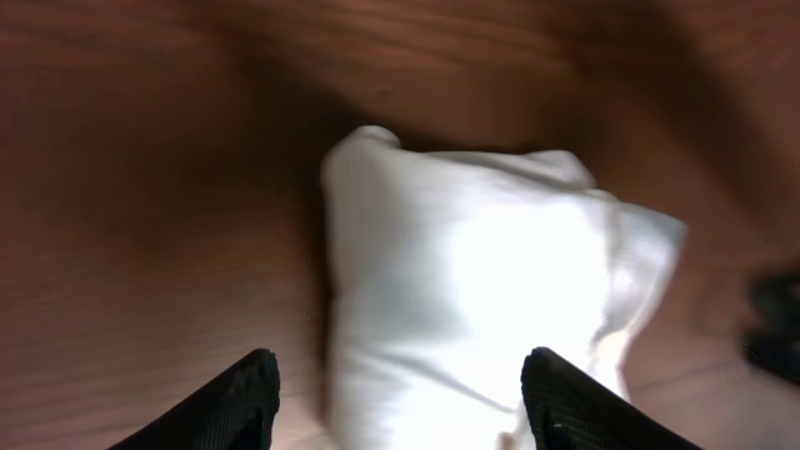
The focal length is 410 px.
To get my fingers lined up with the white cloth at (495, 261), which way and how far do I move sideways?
right 4.0 centimeters
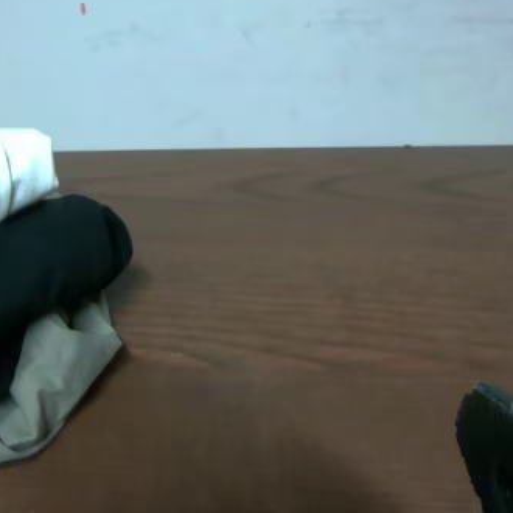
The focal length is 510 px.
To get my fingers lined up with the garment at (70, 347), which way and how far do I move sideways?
left 8.5 centimeters
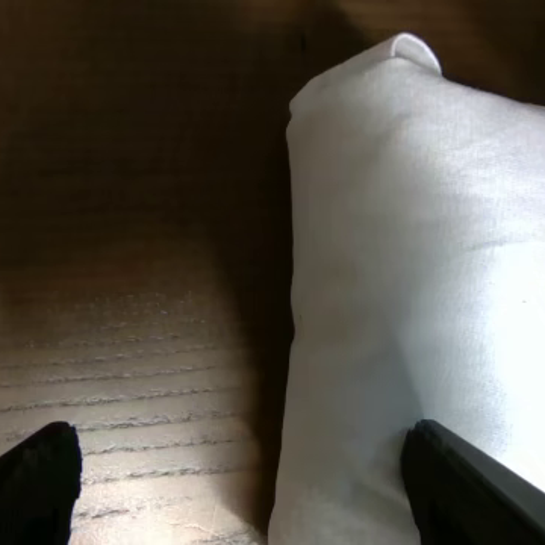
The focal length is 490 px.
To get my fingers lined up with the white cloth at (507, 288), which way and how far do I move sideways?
right 6.0 centimeters
